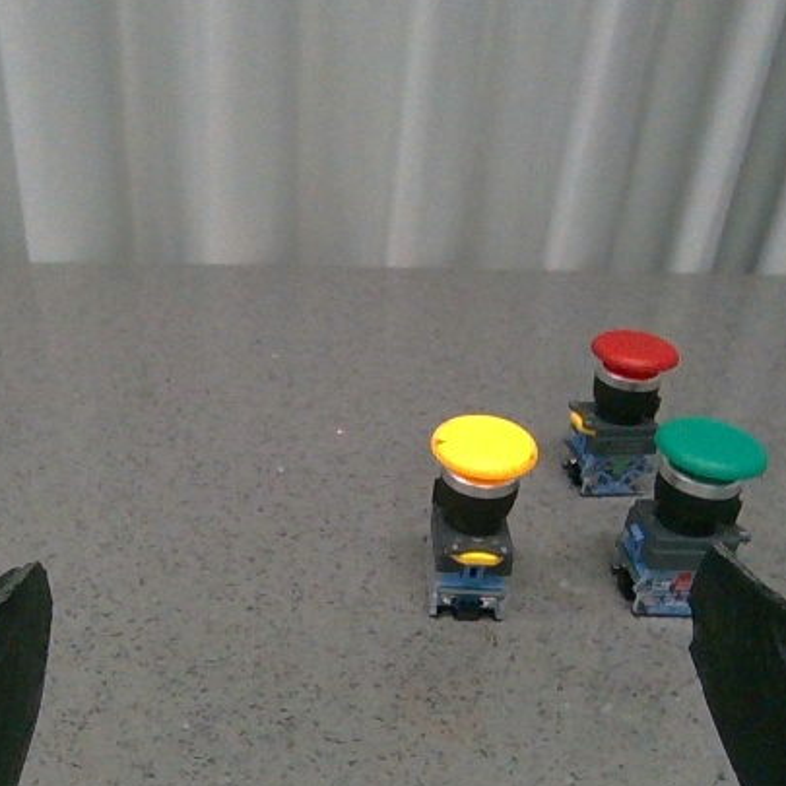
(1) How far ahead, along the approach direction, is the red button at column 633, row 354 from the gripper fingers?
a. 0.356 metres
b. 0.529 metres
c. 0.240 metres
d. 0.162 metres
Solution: c
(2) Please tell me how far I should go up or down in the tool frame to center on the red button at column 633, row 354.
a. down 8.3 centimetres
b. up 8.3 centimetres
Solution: a
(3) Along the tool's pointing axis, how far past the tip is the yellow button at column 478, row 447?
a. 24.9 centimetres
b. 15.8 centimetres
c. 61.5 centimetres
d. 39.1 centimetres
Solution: b
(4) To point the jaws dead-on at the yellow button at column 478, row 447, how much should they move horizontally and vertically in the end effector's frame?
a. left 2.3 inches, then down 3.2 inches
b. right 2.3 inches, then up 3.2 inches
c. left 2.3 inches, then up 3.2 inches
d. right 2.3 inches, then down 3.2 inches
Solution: d
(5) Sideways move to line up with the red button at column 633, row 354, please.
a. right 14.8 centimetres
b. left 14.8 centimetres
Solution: a
